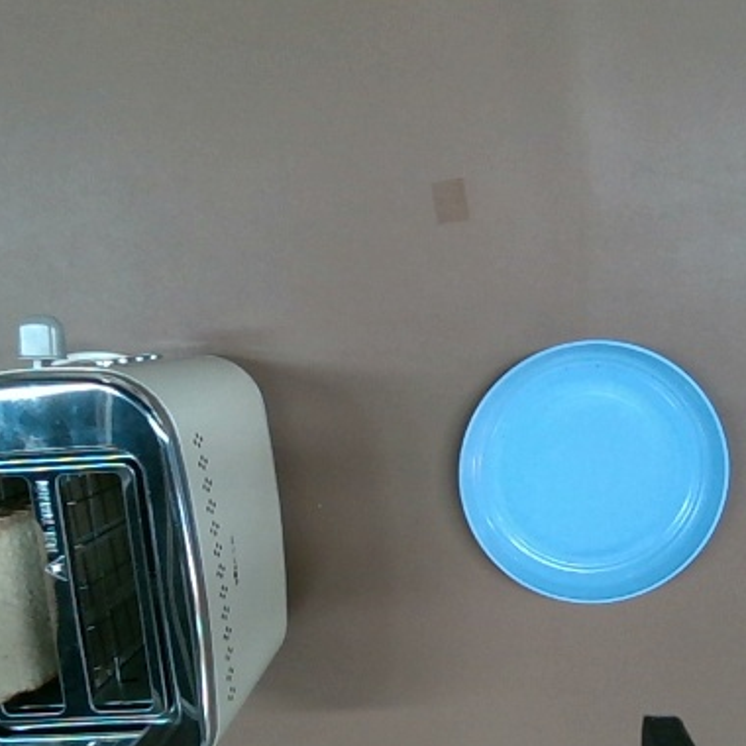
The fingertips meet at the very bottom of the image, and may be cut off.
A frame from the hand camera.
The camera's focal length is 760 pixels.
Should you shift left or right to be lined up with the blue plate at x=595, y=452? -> right
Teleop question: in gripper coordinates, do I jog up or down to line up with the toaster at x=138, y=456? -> up
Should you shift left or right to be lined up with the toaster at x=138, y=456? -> left
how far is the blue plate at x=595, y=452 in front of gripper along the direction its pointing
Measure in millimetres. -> 414 millimetres
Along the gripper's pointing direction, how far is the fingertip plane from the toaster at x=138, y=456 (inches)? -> 9.6 inches
